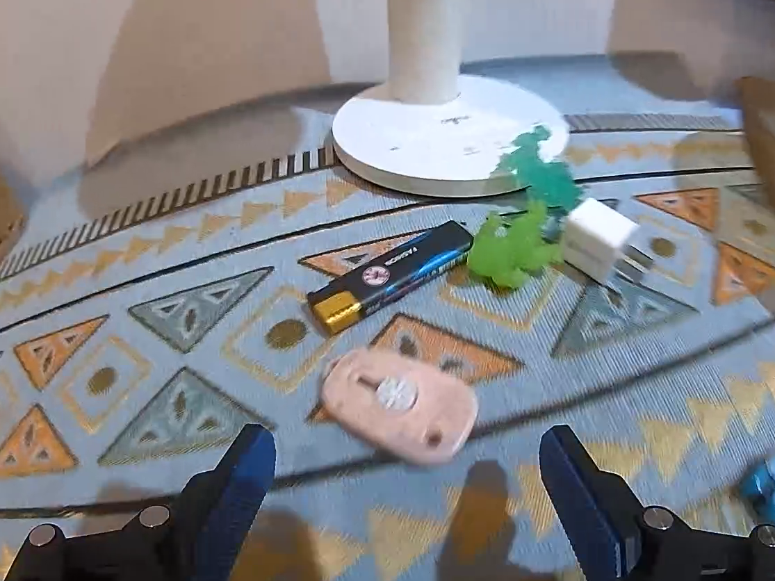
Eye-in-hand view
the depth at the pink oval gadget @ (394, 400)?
0.158 m
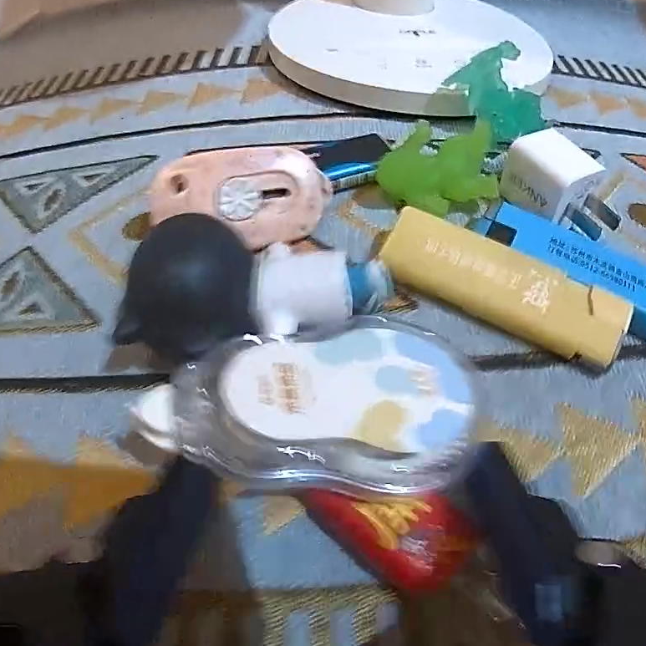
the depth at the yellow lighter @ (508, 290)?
0.141 m
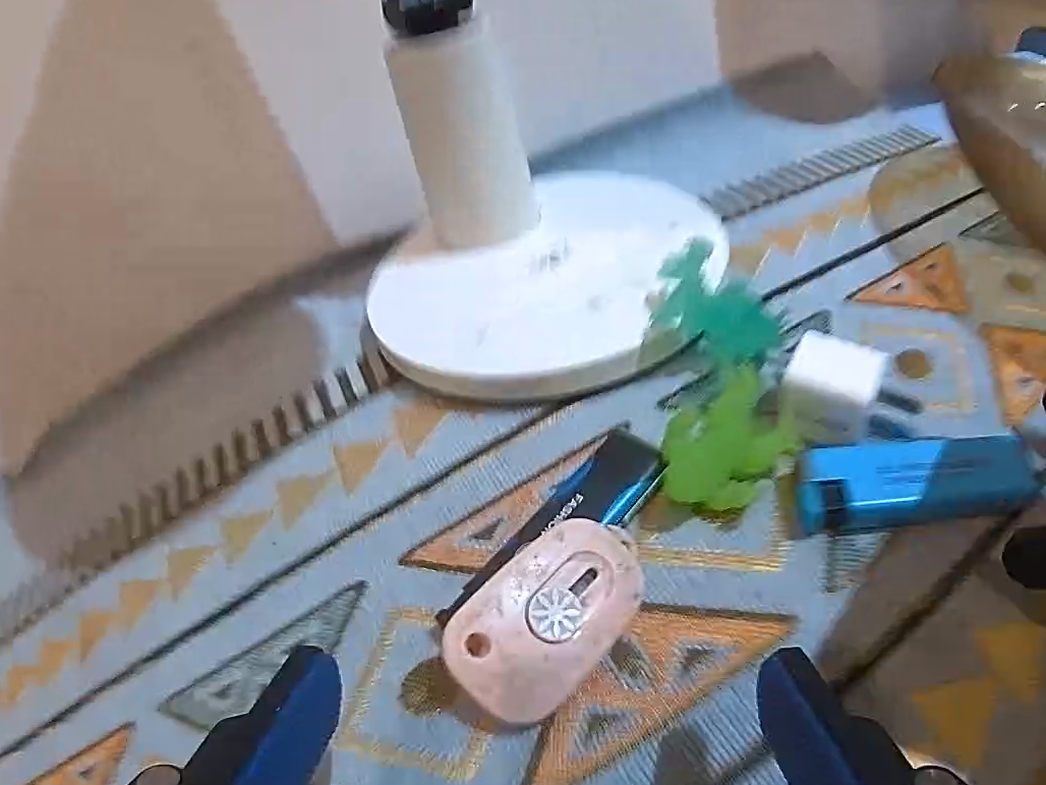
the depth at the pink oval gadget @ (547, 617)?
0.150 m
